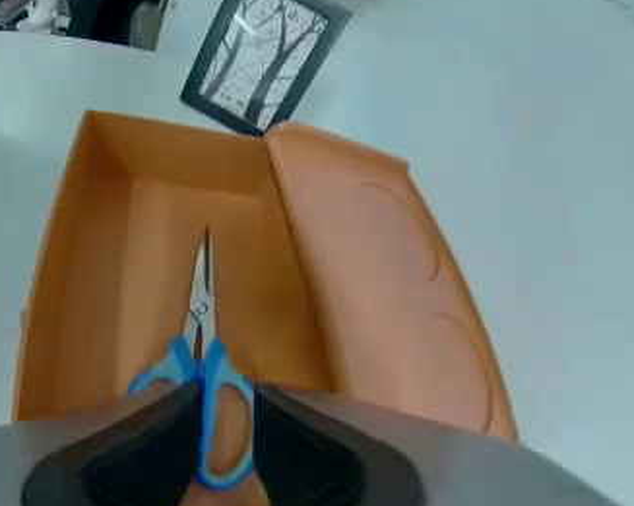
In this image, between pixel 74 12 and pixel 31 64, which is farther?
pixel 74 12

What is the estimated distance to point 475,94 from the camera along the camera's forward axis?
10.03 inches

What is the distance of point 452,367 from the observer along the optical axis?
0.680ft

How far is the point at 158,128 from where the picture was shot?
167mm

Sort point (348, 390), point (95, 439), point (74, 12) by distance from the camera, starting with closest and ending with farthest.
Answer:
point (95, 439) < point (348, 390) < point (74, 12)

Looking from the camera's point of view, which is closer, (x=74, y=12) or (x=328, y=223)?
(x=328, y=223)

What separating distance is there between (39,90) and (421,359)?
1.359 feet

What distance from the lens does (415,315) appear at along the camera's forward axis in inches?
8.29

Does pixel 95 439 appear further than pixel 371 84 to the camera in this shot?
No

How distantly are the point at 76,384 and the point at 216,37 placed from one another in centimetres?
33.1

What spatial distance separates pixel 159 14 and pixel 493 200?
1.093 m

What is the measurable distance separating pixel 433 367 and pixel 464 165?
18.0cm

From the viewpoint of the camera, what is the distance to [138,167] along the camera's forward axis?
7.27 inches

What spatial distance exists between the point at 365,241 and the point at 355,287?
4.2 cm

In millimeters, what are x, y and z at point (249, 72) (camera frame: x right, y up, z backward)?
(-62, 190, -271)

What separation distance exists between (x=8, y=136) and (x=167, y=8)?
0.618 metres

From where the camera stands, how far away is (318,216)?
19.9 centimetres

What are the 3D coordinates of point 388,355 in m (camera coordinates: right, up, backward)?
(0.044, -0.061, -0.178)

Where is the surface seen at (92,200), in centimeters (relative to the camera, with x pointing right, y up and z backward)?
(-15.6, 3.7, -16.3)

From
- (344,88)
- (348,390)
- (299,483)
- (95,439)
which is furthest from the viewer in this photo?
(344,88)

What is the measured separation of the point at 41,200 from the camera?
0.506 feet

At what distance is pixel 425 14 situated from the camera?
0.279 m

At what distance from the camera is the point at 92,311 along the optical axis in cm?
13.7
